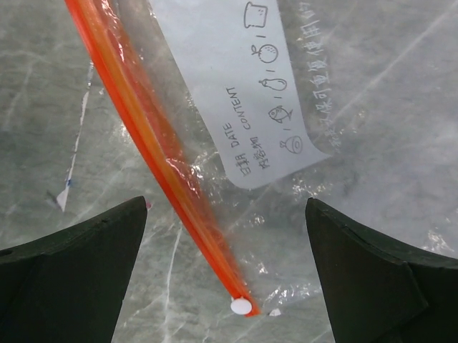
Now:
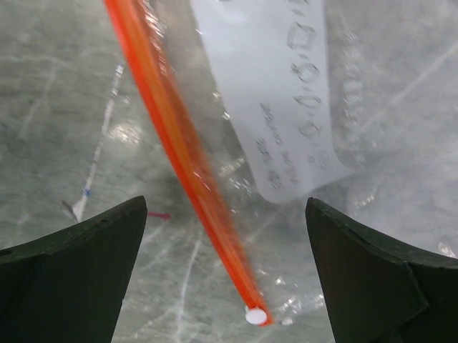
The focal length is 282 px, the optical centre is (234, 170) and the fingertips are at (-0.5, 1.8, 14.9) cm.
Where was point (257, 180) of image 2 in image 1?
[225, 166]
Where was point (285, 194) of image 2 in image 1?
[255, 179]
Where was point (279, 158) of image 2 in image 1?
[248, 144]
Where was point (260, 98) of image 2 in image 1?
[224, 82]
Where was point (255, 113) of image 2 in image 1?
[221, 97]
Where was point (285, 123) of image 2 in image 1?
[252, 107]
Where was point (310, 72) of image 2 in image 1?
[271, 53]
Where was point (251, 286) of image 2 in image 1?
[234, 276]
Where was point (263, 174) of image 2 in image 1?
[232, 160]
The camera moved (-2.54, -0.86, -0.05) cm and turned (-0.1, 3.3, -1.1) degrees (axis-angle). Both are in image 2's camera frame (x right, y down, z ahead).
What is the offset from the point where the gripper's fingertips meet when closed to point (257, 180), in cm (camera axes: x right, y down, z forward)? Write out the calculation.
In image 1: (225, 166)
Lens distortion: small
Without the rotation = (225, 166) rotated by (0.1, -3.3, 1.1) degrees = (209, 165)
Parallax in x = 209 − 257 = -48 px
Pixels from centre = 209 − 234 = -25 px
Depth = (focal length × move right − pixels from centre × move ahead) / parallax = (282 × (-2.54) − (-25) × (-0.05)) / (-48) = (-716.28 − 1.25) / (-48) = -717.53 / (-48) = 14.9 cm
Right of the camera = (x − centre x) × depth / focal length = (257 − 234) × 14.9 / 282 = 1.2 cm
Down from the camera = (y − centre y) × depth / focal length = (180 − 170) × 14.9 / 282 = 0.5 cm
From the fingertips = (right, down, depth) − fingertips = (1.2, 0.5, 14.9) − (-0.5, 1.8, 14.9) = (1.7, -1.3, 0.0) cm
Would closing now pinch that exact spot? maybe
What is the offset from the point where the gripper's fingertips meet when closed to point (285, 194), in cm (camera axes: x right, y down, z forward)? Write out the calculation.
In image 1: (255, 179)
Lens distortion: small
Without the rotation = (255, 179) rotated by (0.1, -3.3, 1.1) degrees = (239, 179)
Parallax in x = 239 − 285 = -46 px
Pixels from centre = 239 − 234 = 5 px
Depth = (focal length × move right − pixels from centre × move ahead) / parallax = (282 × (-2.54) − 5 × (-0.05)) / (-46) = (-716.28 − (-0.25)) / (-46) = -716.03 / (-46) = 15.6 cm
Right of the camera = (x − centre x) × depth / focal length = (285 − 234) × 15.6 / 282 = 2.8 cm
Down from the camera = (y − centre y) × depth / focal length = (194 − 170) × 15.6 / 282 = 1.3 cm
From the fingertips = (right, down, depth) − fingertips = (2.8, 1.3, 15.6) − (-0.5, 1.8, 14.9) = (3.3, -0.5, 0.7) cm
Would closing now pinch that exact spot? maybe
